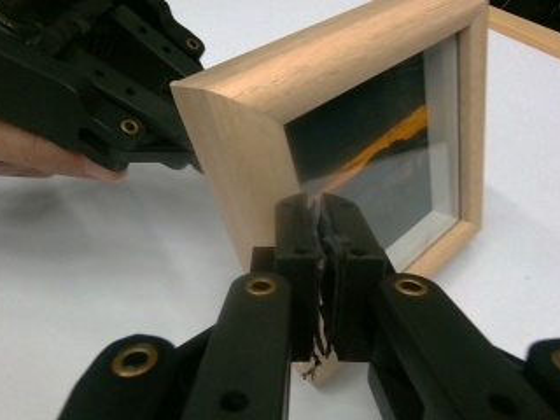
<question>whether the spot at (109, 107) is farther from the viewer than the spot at (552, 63)</question>
<answer>No</answer>
<question>Could you estimate how far the spot at (392, 20) is from the camera in cm? Reply in plain English.</question>
<answer>Estimated at 12.5 cm.</answer>
<question>What depth does the camera see the spot at (413, 310) at in cm? Reply in plain English.</question>
<answer>6.6 cm from the camera.</answer>
<question>how far away is the spot at (513, 261) from the camera in this shot
(Unit: cm) Reply in plain English.</question>
<answer>It's about 19.9 cm away.</answer>
